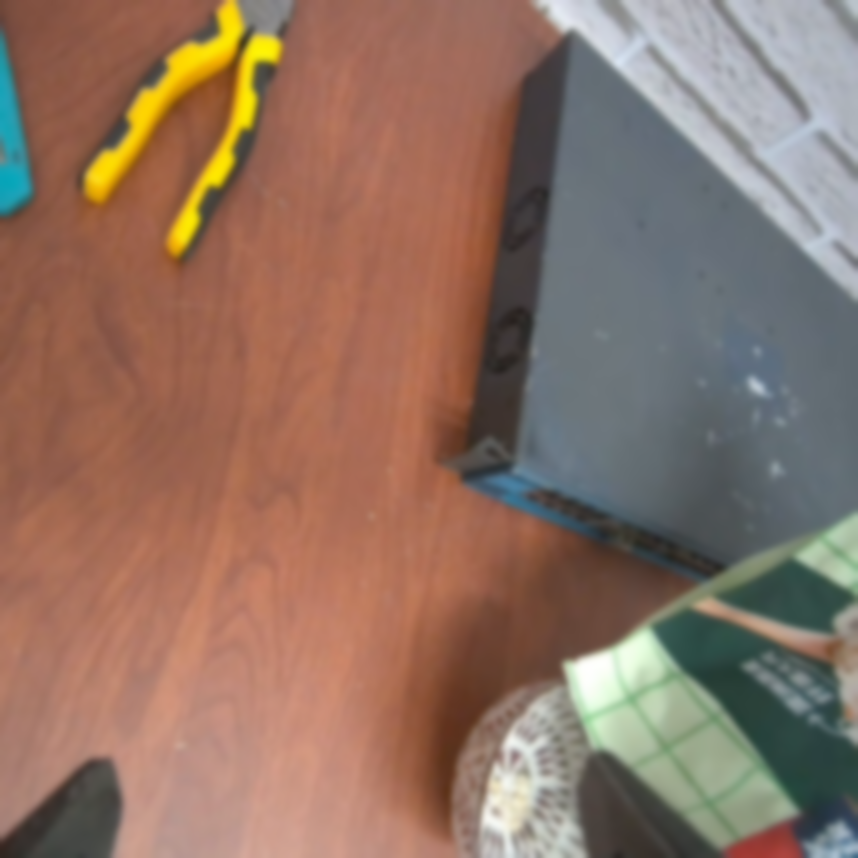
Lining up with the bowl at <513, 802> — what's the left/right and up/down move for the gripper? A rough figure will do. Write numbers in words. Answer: seven centimetres right, thirteen centimetres down
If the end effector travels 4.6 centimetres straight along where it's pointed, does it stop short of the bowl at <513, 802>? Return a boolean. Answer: true
